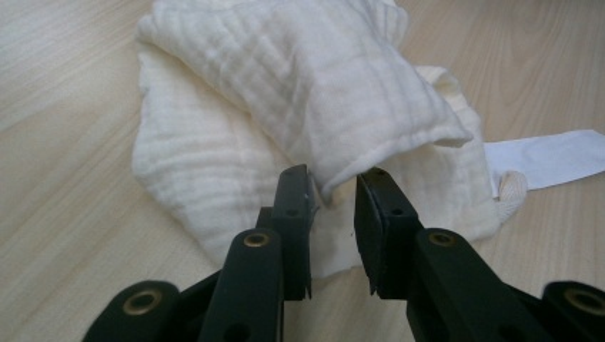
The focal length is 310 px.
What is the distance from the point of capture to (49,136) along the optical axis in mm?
134

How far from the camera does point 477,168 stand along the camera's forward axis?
125 mm

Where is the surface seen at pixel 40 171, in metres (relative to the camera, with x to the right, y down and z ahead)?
(-0.108, 0.000, 0.126)

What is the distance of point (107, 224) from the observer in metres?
0.120

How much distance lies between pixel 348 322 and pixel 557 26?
258 mm

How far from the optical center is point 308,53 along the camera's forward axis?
103mm

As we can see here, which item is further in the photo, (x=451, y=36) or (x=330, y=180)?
(x=451, y=36)

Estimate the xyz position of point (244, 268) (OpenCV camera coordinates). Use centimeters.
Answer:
(-1.2, 1.9, 6.1)

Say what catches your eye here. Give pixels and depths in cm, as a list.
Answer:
- cloth (307, 91): 10.0 cm
- label (550, 156): 16.4 cm

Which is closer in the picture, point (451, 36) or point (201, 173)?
point (201, 173)

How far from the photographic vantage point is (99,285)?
0.109 metres

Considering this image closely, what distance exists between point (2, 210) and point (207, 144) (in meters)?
0.086

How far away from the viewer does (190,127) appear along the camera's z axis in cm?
11.2

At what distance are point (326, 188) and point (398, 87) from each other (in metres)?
0.038

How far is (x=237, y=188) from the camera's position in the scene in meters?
0.102

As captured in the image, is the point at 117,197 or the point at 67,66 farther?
the point at 67,66

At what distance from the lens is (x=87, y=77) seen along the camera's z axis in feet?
0.499
